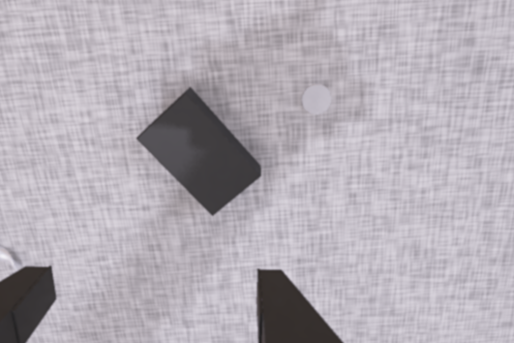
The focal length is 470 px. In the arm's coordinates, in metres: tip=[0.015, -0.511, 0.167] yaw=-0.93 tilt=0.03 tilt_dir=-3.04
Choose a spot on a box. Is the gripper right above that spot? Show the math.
Box: at (200, 152)
Going straight down, the gripper lands at: (206, 143)
Error right in the image ≈ -0.003 m
Error up in the image ≈ -0.006 m
Image right, in the arm's axes = (cos(yaw), sin(yaw)) = (cos(-0.93), sin(-0.93)) = (0.598, -0.802)
Image up, in the arm's axes = (-sin(yaw), cos(yaw)) = (0.802, 0.598)
Move = error right × image right + error up × image up = -0.003 × (0.598, -0.802) + (-0.006) × (0.802, 0.598) = (-0.007, -0.001) m
Goal = tip + move = (0.015, -0.511) + (-0.007, -0.001) = (0.008, -0.512) m
Distance to move = √((-0.007)² + (-0.001)²) = 0.007 m
Lined up (within 0.02 m)? 0.007 < 0.02, so yes
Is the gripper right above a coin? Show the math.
Coin: at (316, 99)
Going straight down, the gripper lands at: (206, 143)
Error right in the image ≈ 0.073 m
Error up in the image ≈ 0.027 m
Image right, in the arm's axes = (cos(yaw), sin(yaw)) = (cos(-0.93), sin(-0.93)) = (0.598, -0.802)
Image up, in the arm's axes = (-sin(yaw), cos(yaw)) = (0.802, 0.598)
Move = error right × image right + error up × image up = 0.073 × (0.598, -0.802) + 0.027 × (0.802, 0.598) = (0.065, -0.042) m
Goal = tip + move = (0.015, -0.511) + (0.065, -0.042) = (0.080, -0.553) m
Distance to move = √(0.065² + (-0.042)²) = 0.077 m
Lined up (within 0.02 m)? 0.077 ≥ 0.02, so no
